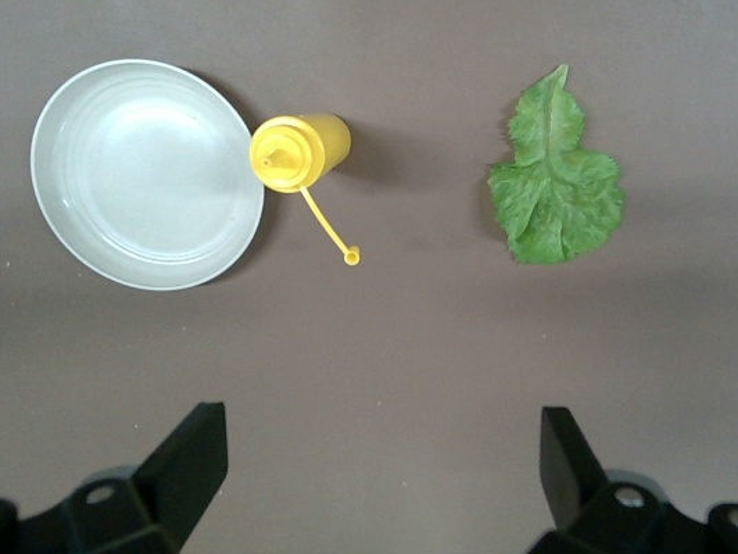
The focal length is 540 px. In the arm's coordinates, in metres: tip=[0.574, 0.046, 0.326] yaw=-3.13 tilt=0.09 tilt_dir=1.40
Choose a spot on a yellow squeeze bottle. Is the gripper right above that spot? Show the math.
Yellow squeeze bottle: pixel (296, 150)
Where the gripper would land: (413, 216)
Gap right in the image ~ -0.066 m
Gap up in the image ~ 0.070 m
Image right, in the arm's axes = (cos(yaw), sin(yaw)) = (cos(-3.13), sin(-3.13)) = (-1.000, -0.012)
Image up, in the arm's axes = (-sin(yaw), cos(yaw)) = (0.012, -1.000)
Move = gap right * image right + gap up * image up = -0.066 * (-1.000, -0.012) + 0.070 * (0.012, -1.000) = (0.067, -0.069) m
Target = tip + move = (0.574, 0.046) + (0.067, -0.069) = (0.641, -0.023) m
Length of the move = sqrt(0.067**2 + (-0.069)**2) = 0.096 m
Lined up (within 0.02 m)? 0.096 >= 0.02, so no
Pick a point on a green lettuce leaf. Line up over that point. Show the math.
Green lettuce leaf: pixel (556, 196)
Where the gripper would land: (413, 216)
Gap right in the image ~ 0.125 m
Gap up in the image ~ 0.020 m
Image right, in the arm's axes = (cos(yaw), sin(yaw)) = (cos(-3.13), sin(-3.13)) = (-1.000, -0.012)
Image up, in the arm's axes = (-sin(yaw), cos(yaw)) = (0.012, -1.000)
Move = gap right * image right + gap up * image up = 0.125 * (-1.000, -0.012) + 0.020 * (0.012, -1.000) = (-0.125, -0.022) m
Target = tip + move = (0.574, 0.046) + (-0.125, -0.022) = (0.449, 0.024) m
Length of the move = sqrt((-0.125)**2 + (-0.022)**2) = 0.127 m
Lined up before the move (within 0.02 m)? 0.127 >= 0.02, so no
